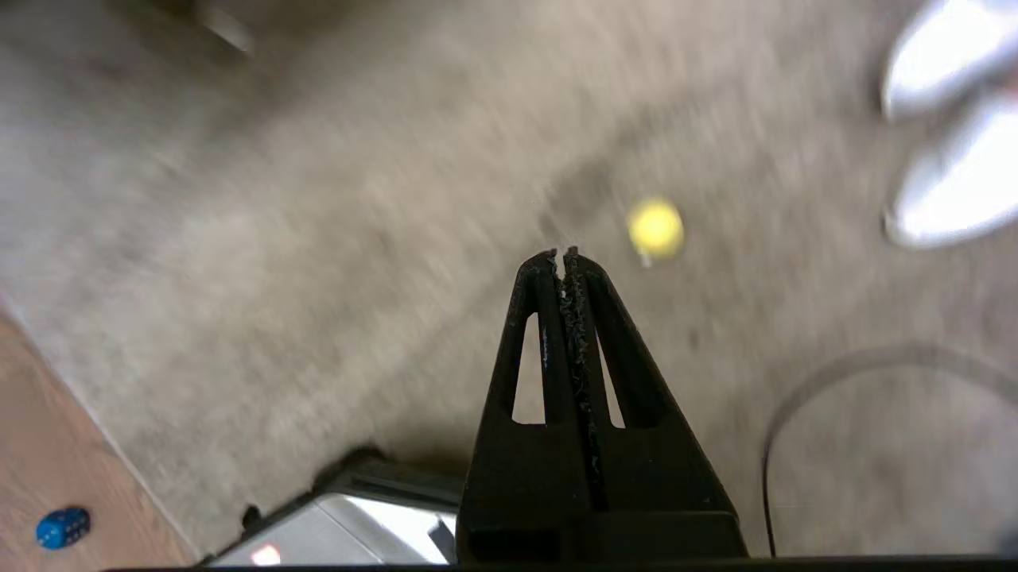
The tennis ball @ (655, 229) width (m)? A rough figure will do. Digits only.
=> 0.06
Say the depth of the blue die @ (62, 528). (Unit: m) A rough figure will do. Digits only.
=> 0.83
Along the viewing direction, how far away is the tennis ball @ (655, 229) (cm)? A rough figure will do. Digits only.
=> 61
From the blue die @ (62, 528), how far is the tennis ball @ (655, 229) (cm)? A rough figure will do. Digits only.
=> 104
